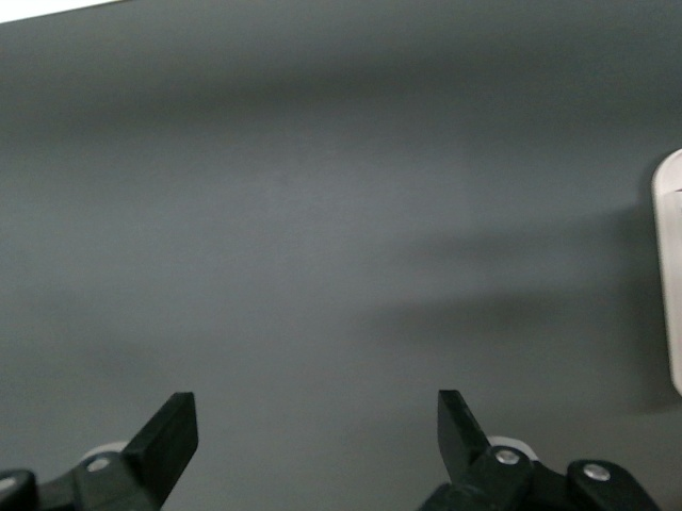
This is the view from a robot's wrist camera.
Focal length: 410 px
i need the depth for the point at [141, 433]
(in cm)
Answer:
11.8 centimeters.
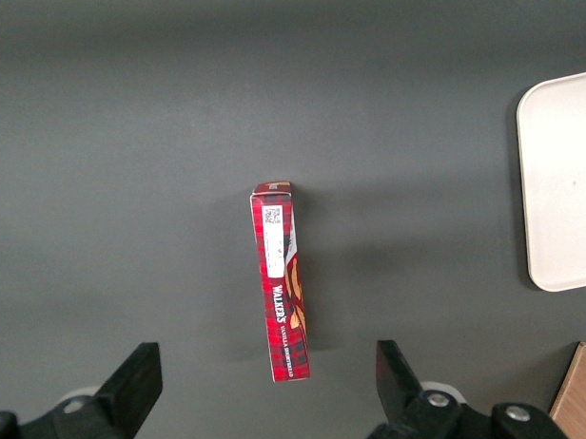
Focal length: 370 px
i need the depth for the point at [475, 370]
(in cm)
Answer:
51.5 centimeters.
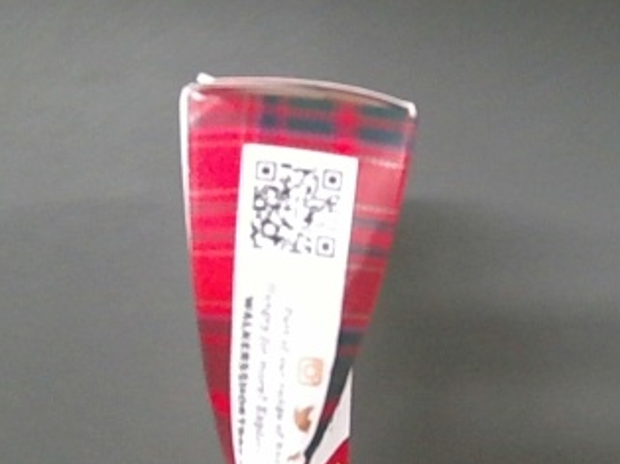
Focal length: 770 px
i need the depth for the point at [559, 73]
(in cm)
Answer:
34.1 centimeters.
